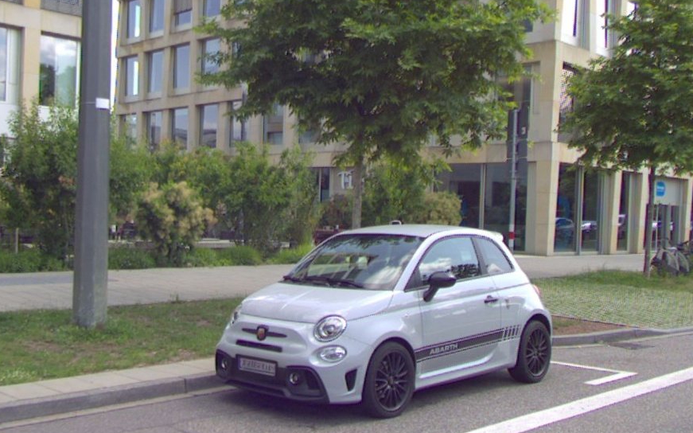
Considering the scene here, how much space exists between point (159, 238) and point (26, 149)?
13.5 ft

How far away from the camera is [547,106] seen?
107ft

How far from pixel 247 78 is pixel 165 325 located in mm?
4615

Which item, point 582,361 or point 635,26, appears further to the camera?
point 635,26

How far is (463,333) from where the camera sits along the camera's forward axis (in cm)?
712

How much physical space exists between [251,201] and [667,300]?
9.35m

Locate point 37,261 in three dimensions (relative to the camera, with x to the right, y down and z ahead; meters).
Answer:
(-6.32, 0.89, 15.46)

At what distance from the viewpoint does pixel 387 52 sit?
12.1 meters

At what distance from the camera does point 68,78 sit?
27808 millimetres

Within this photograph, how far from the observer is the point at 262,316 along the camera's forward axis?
657 centimetres

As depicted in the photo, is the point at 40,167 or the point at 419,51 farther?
the point at 40,167

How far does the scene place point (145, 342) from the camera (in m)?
8.75

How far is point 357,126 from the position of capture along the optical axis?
1245 cm

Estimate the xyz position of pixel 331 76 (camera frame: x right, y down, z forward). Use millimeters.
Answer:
(-279, -2226, 13137)

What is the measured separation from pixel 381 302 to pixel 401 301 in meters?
0.22

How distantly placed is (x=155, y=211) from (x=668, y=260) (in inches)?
572

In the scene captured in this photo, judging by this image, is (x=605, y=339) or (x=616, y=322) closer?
(x=605, y=339)

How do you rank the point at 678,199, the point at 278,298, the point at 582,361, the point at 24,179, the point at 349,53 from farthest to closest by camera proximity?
1. the point at 678,199
2. the point at 24,179
3. the point at 349,53
4. the point at 582,361
5. the point at 278,298

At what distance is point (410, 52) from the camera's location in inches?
442

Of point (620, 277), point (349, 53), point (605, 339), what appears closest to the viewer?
point (605, 339)

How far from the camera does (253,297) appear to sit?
690 cm

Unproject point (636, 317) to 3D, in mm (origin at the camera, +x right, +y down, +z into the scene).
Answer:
(4504, 1535, 13340)

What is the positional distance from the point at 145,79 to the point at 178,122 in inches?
151
